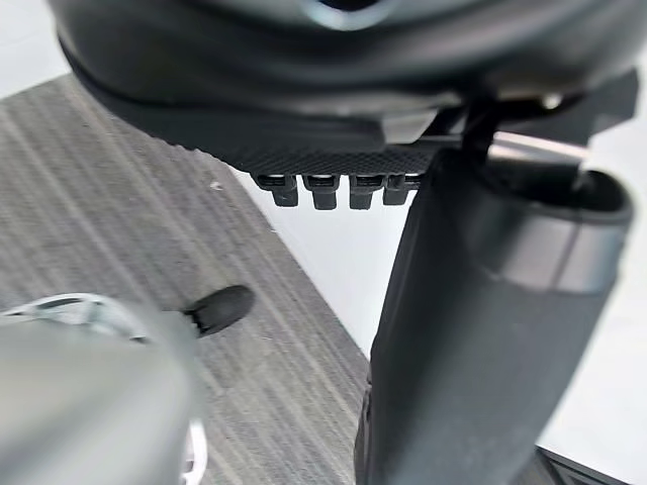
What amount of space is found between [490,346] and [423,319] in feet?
0.04

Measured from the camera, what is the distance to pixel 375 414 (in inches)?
2.79

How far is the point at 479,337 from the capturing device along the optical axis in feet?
0.16

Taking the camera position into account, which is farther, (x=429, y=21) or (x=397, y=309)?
(x=397, y=309)

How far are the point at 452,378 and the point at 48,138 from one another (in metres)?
0.76

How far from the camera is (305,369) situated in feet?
2.11

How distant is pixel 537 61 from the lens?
0.139 feet

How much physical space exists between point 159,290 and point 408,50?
638mm

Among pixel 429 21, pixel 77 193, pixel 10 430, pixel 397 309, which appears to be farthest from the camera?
pixel 77 193

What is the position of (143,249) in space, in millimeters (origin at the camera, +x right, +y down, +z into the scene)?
(-363, -16, 570)

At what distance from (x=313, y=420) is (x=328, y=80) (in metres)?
0.70

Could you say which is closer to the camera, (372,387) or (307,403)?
(372,387)

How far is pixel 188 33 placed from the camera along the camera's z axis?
4.1 centimetres

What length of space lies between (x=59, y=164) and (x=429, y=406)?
73.1cm

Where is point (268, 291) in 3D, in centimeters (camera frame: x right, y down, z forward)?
(-14.4, 7.1, 63.9)

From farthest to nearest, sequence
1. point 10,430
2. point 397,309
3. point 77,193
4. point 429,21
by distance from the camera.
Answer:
point 77,193
point 10,430
point 397,309
point 429,21

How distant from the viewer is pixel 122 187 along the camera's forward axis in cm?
57.0

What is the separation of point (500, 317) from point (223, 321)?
1.951 feet

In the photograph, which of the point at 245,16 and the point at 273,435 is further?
the point at 273,435

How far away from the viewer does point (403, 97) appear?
49 mm

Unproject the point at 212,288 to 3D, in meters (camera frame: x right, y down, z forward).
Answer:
(-0.246, 0.061, 0.603)

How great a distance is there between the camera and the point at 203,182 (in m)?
0.62

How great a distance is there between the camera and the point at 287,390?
627 mm
